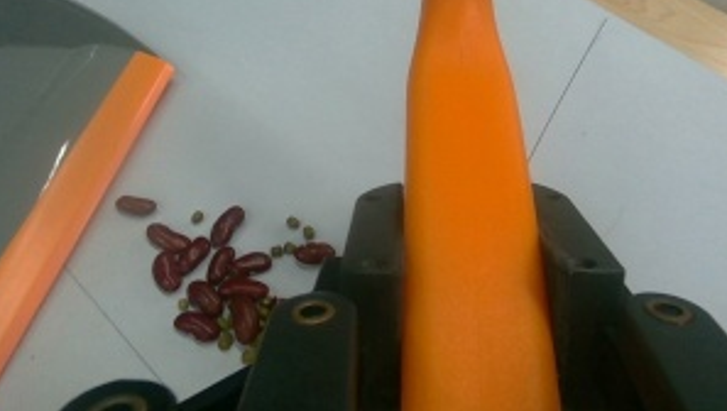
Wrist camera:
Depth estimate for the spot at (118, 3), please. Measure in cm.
Roughly 27.8 centimeters
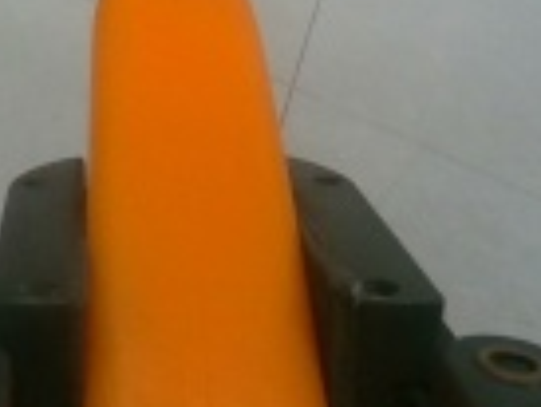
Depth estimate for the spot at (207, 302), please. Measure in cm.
Roughly 8.3 centimeters
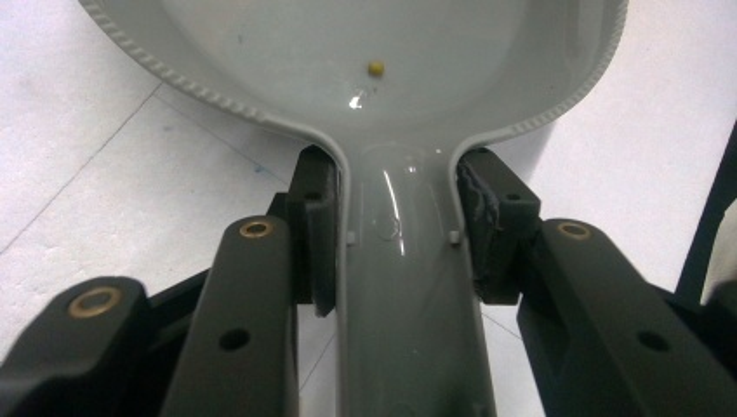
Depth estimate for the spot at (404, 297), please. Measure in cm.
Roughly 8.6 centimeters
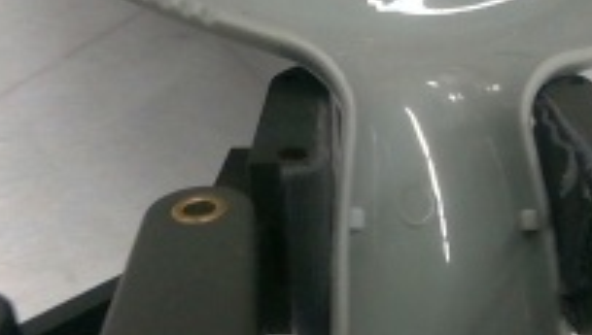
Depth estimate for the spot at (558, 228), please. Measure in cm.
Roughly 8.2 centimeters
